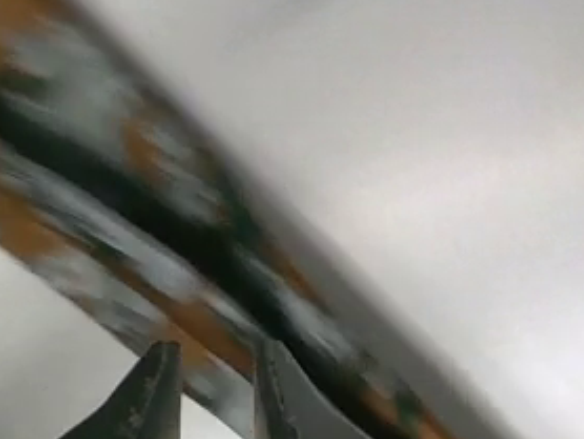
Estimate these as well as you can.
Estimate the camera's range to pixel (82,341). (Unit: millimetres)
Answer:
256 millimetres
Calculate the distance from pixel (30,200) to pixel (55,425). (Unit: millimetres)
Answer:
100 millimetres
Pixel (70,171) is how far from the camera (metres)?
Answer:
0.214 metres
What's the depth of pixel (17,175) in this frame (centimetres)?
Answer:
21.4 centimetres
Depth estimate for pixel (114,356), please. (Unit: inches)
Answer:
10.1 inches
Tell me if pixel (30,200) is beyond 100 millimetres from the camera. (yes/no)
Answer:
yes
